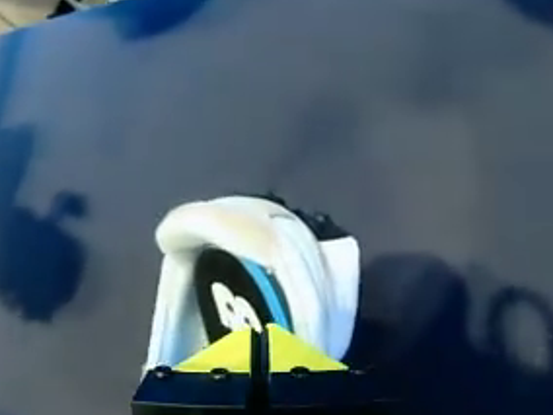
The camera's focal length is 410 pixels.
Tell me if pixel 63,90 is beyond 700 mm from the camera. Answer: Nope
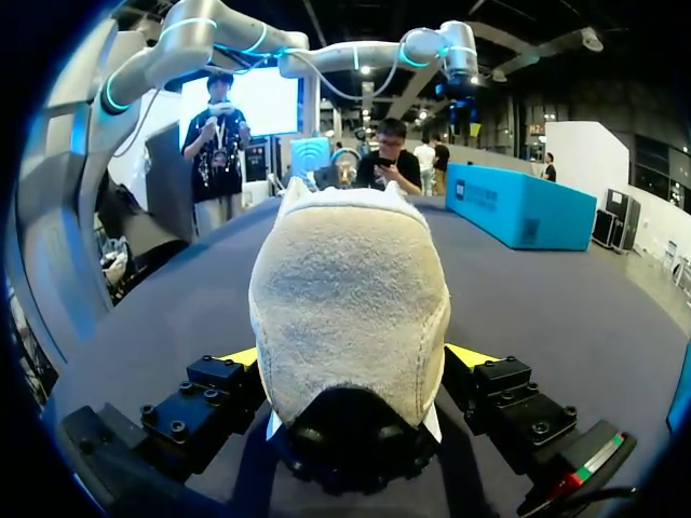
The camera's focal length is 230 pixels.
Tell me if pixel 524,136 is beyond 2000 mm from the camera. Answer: Yep
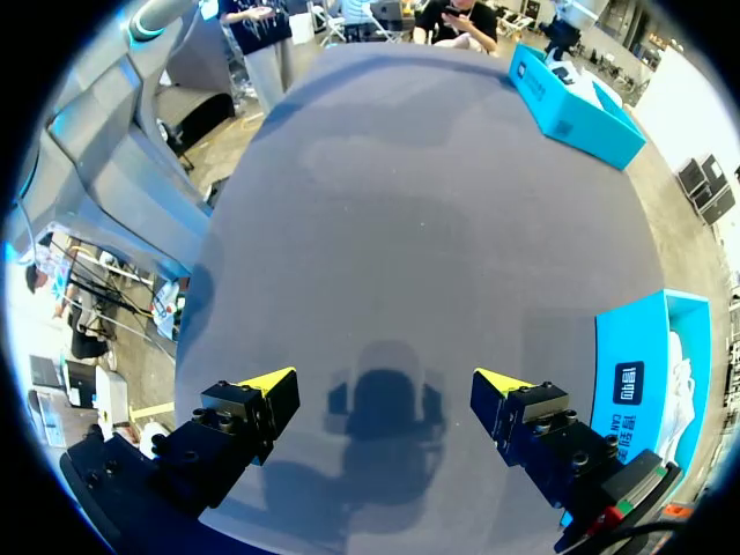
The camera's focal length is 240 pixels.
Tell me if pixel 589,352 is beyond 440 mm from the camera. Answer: Nope
